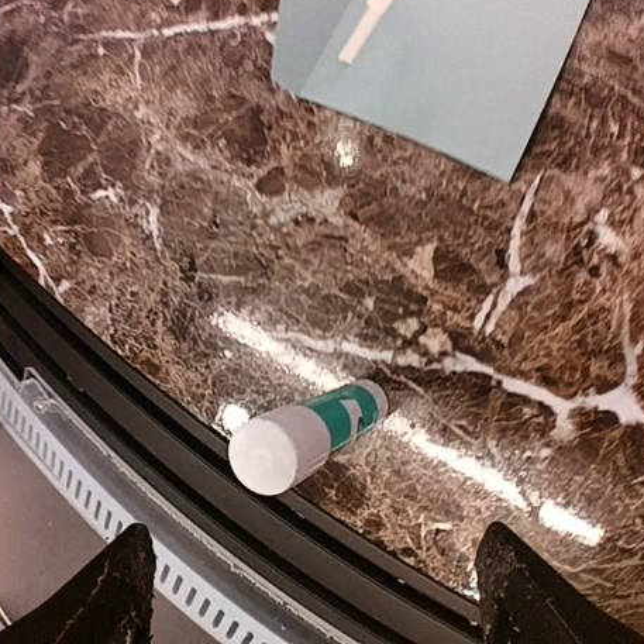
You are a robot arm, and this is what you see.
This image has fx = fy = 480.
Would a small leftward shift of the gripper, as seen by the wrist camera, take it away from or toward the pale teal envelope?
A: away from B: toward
A: away from

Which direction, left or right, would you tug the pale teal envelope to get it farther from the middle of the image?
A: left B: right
B: right

